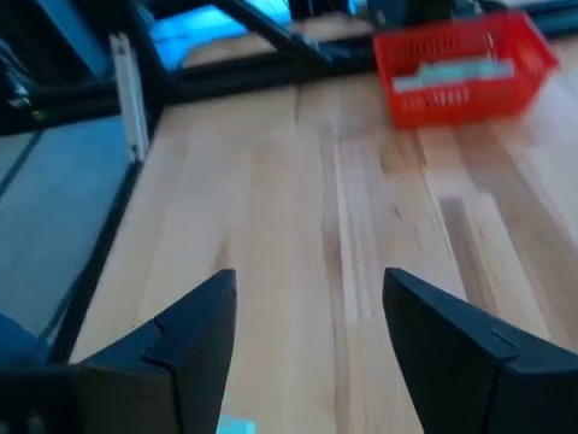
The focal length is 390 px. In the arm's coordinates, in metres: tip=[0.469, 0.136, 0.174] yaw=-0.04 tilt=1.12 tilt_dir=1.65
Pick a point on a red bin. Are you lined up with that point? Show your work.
Red bin: pixel (463, 66)
Where the gripper would land if lowered straight down: below the image
Offset right in the image ~ 0.161 m
Offset up in the image ~ 0.355 m
Image right, in the arm's axes = (cos(yaw), sin(yaw)) = (cos(-0.04), sin(-0.04)) = (0.999, -0.040)
Image up, in the arm's axes = (-sin(yaw), cos(yaw)) = (0.040, 0.999)
Move = offset right * image right + offset up * image up = 0.161 * (0.999, -0.040) + 0.355 * (0.040, 0.999) = (0.175, 0.348) m
Target = tip + move = (0.469, 0.136) + (0.175, 0.348) = (0.644, 0.484) m
Distance to move = sqrt(0.175**2 + 0.348**2) = 0.390 m
Lined up (within 0.02 m)? 0.390 >= 0.02, so no
